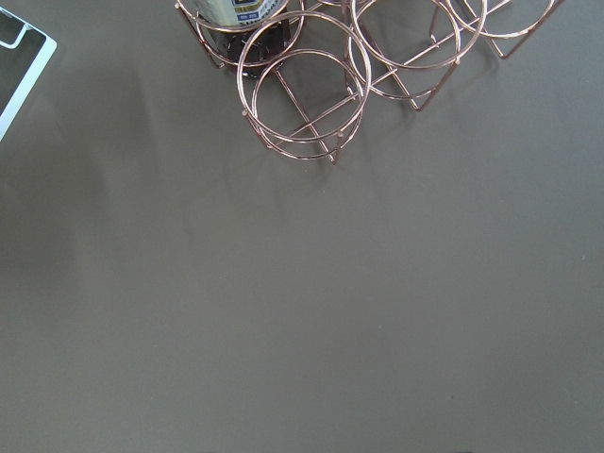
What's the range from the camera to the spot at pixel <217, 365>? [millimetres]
403 mm
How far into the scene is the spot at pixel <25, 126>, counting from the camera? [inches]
16.5 in
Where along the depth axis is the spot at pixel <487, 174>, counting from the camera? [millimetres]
396 mm
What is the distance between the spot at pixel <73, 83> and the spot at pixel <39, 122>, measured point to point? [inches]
1.9 in
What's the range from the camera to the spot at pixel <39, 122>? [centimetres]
41.9 cm
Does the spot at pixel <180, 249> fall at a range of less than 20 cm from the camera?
no
